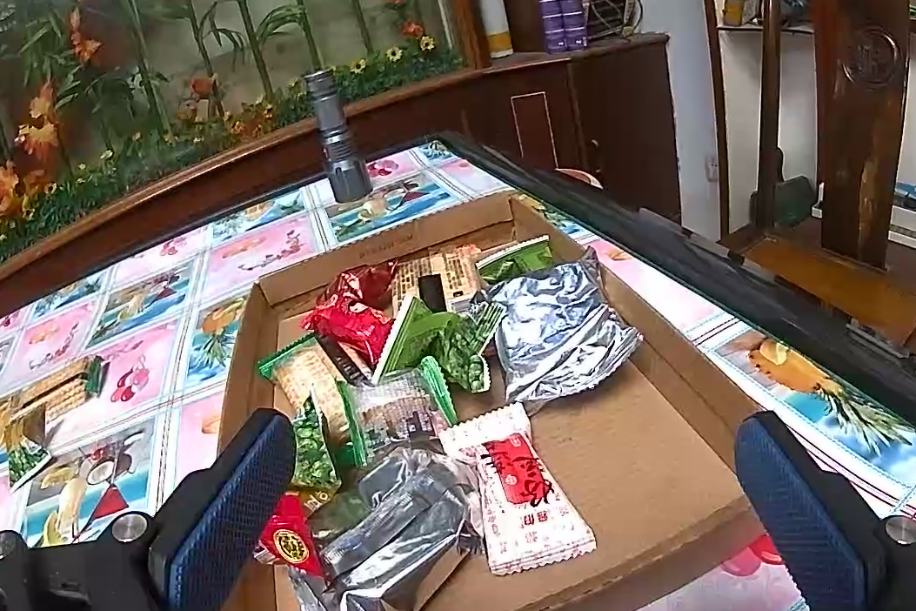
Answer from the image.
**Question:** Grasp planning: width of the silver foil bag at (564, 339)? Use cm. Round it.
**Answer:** About 6cm.

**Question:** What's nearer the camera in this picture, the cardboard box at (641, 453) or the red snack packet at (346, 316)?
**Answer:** The cardboard box is closer to the camera.

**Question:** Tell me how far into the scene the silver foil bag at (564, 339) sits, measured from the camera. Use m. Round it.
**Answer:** The depth is 0.24m.

